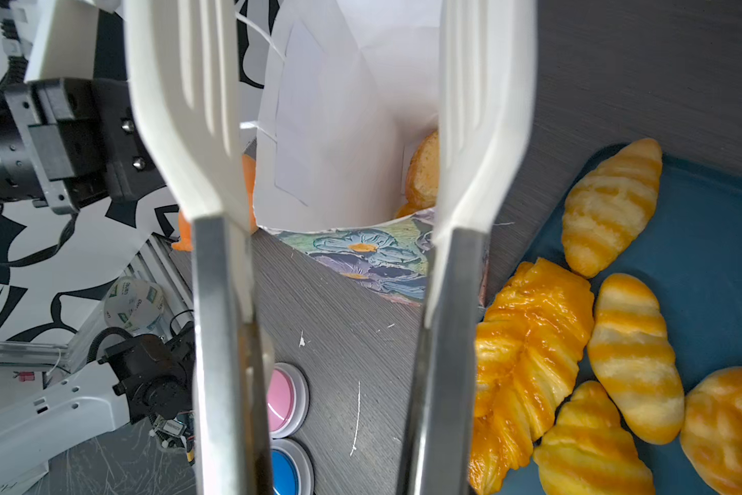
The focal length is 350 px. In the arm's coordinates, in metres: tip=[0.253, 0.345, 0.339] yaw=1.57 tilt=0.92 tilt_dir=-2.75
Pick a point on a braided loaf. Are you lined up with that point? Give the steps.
Braided loaf: at (536, 326)
Going straight down, the gripper lands at: (333, 451)
Error right in the image ≈ 0.073 m
Error up in the image ≈ 0.068 m
Image right, in the arm's axes = (cos(yaw), sin(yaw)) = (cos(1.57), sin(1.57)) = (0.001, 1.000)
Image up, in the arm's axes = (-sin(yaw), cos(yaw)) = (-1.000, 0.001)
Move = error right * image right + error up * image up = 0.073 * (0.001, 1.000) + 0.068 * (-1.000, 0.001) = (-0.068, 0.073) m
Target = tip + move = (0.253, 0.345) + (-0.068, 0.073) = (0.185, 0.418) m
Distance to move = sqrt((-0.068)^2 + 0.073^2) = 0.100 m
Lined up (within 0.02 m)? 0.100 >= 0.02, so no
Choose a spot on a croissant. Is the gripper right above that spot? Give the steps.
Croissant: at (594, 476)
Going straight down, the gripper lands at: (333, 451)
Error right in the image ≈ 0.091 m
Error up in the image ≈ -0.045 m
Image right, in the arm's axes = (cos(yaw), sin(yaw)) = (cos(1.57), sin(1.57)) = (0.001, 1.000)
Image up, in the arm's axes = (-sin(yaw), cos(yaw)) = (-1.000, 0.001)
Move = error right * image right + error up * image up = 0.091 * (0.001, 1.000) + (-0.045) * (-1.000, 0.001) = (0.045, 0.091) m
Target = tip + move = (0.253, 0.345) + (0.045, 0.091) = (0.298, 0.436) m
Distance to move = sqrt(0.045^2 + 0.091^2) = 0.102 m
Lined up (within 0.02 m)? 0.102 >= 0.02, so no
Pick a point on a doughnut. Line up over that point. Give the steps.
Doughnut: at (738, 399)
Going straight down, the gripper lands at: (333, 451)
Error right in the image ≈ 0.198 m
Error up in the image ≈ 0.007 m
Image right, in the arm's axes = (cos(yaw), sin(yaw)) = (cos(1.57), sin(1.57)) = (0.001, 1.000)
Image up, in the arm's axes = (-sin(yaw), cos(yaw)) = (-1.000, 0.001)
Move = error right * image right + error up * image up = 0.198 * (0.001, 1.000) + 0.007 * (-1.000, 0.001) = (-0.007, 0.198) m
Target = tip + move = (0.253, 0.345) + (-0.007, 0.198) = (0.246, 0.543) m
Distance to move = sqrt((-0.007)^2 + 0.198^2) = 0.198 m
Lined up before the move (within 0.02 m)? 0.198 >= 0.02, so no
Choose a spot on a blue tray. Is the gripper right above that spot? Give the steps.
Blue tray: at (741, 255)
Going straight down, the gripper lands at: (333, 451)
Error right in the image ≈ 0.241 m
Error up in the image ≈ 0.115 m
Image right, in the arm's axes = (cos(yaw), sin(yaw)) = (cos(1.57), sin(1.57)) = (0.001, 1.000)
Image up, in the arm's axes = (-sin(yaw), cos(yaw)) = (-1.000, 0.001)
Move = error right * image right + error up * image up = 0.241 * (0.001, 1.000) + 0.115 * (-1.000, 0.001) = (-0.115, 0.241) m
Target = tip + move = (0.253, 0.345) + (-0.115, 0.241) = (0.138, 0.586) m
Distance to move = sqrt((-0.115)^2 + 0.241^2) = 0.267 m
Lined up (within 0.02 m)? 0.267 >= 0.02, so no
